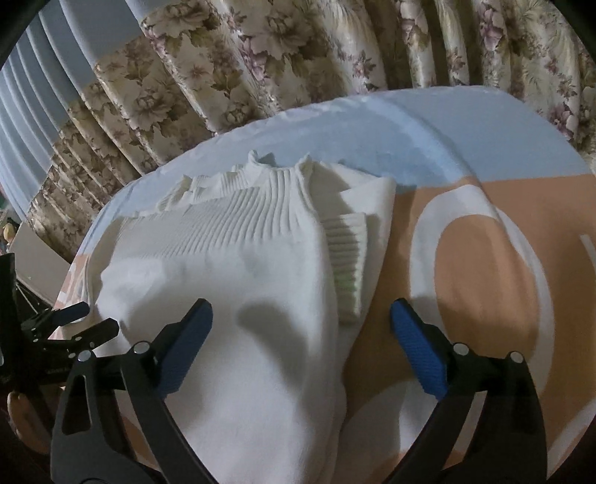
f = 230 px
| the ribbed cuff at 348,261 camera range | 119 millimeters |
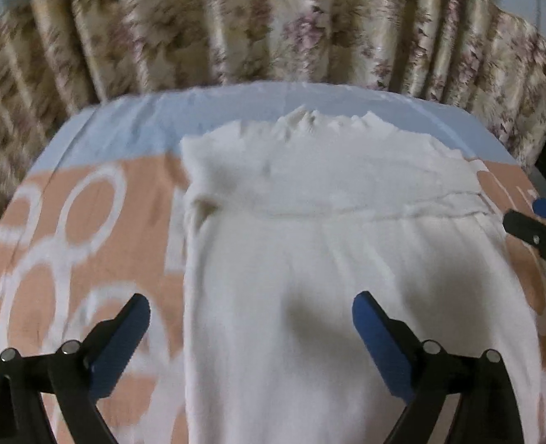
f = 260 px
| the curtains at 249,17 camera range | 519 millimeters |
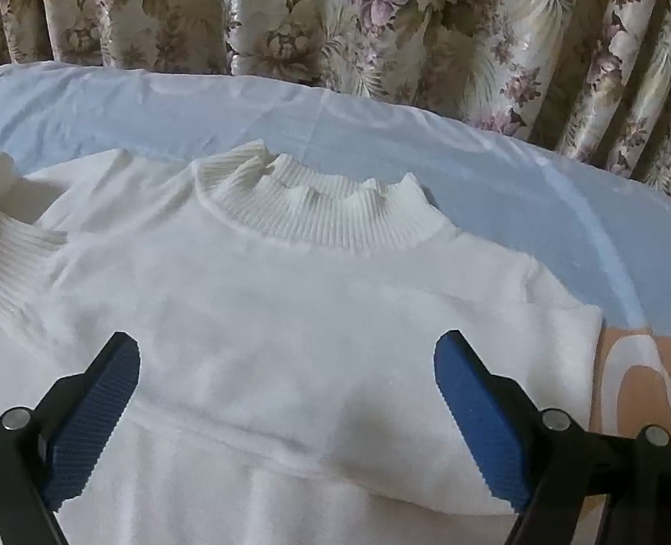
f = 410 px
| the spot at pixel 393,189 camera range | 307 millimeters |
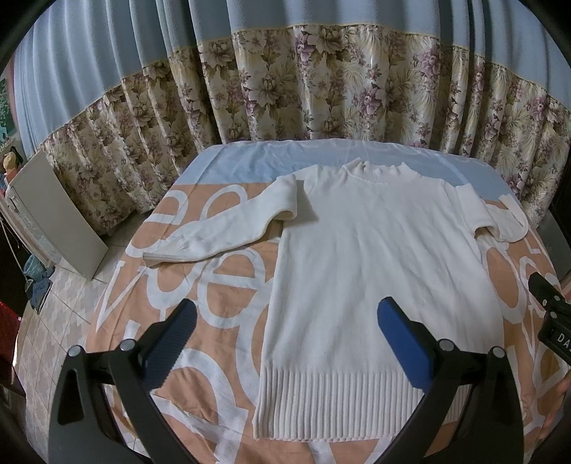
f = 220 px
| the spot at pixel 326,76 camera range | 641 millimeters |
